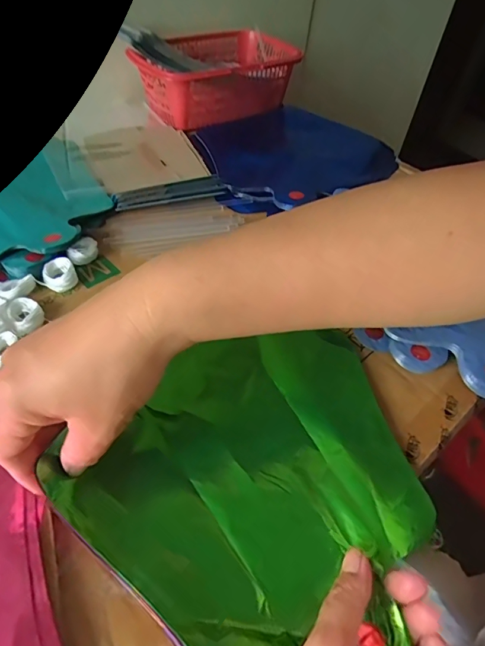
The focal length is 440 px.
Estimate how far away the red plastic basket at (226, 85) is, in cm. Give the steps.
Edge pixels: (144, 91), (302, 57)
True size ~ 22.3 cm
Apparent size = sqrt((302 - 144)**2 + (91 - 57)**2) = 162 px
Depth = focal length * true size / apparent size = 440 * 22.3 / 162 = 60.6 cm
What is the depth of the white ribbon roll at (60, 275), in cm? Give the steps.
Edge pixels: (61, 256), (61, 293)
True size ~ 3.2 cm
Apparent size = 293 - 256 = 37 px
Depth = focal length * true size / apparent size = 440 * 3.2 / 37 = 38.1 cm
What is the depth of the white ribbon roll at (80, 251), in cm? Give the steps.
Edge pixels: (71, 261), (96, 241)
True size ~ 3.0 cm
Apparent size = sqrt((96 - 71)**2 + (261 - 241)**2) = 32 px
Depth = focal length * true size / apparent size = 440 * 3.0 / 32 = 41.2 cm
